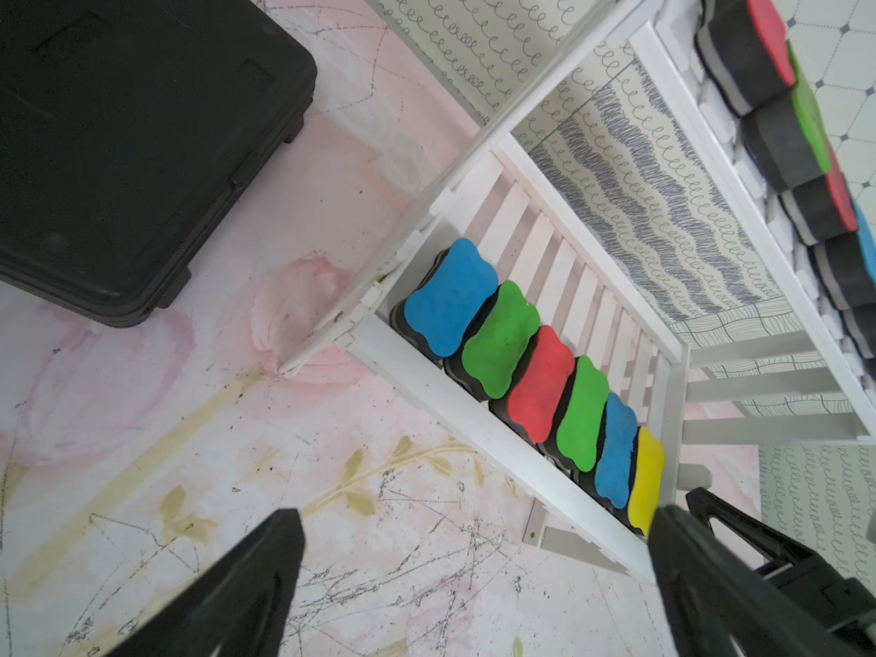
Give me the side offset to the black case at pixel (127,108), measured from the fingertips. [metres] Left by 0.202 metres
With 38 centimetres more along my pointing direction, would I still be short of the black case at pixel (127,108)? Nope
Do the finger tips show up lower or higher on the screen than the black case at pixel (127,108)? Lower
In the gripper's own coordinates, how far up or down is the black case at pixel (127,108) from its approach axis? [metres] Up by 0.094 metres
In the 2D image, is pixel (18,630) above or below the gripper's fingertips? Below
